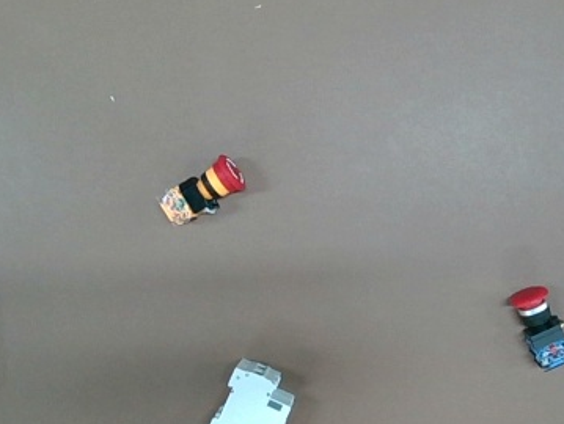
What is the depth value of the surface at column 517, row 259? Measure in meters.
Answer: About 0.577 meters
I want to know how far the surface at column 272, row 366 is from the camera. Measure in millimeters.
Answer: About 616 millimeters
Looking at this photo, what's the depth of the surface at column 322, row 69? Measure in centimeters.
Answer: About 59.9 centimeters
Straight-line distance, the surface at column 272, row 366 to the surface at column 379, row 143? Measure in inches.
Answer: About 9.8 inches
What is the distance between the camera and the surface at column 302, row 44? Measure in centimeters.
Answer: About 60.1 centimeters
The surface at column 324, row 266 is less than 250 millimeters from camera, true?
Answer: Nope
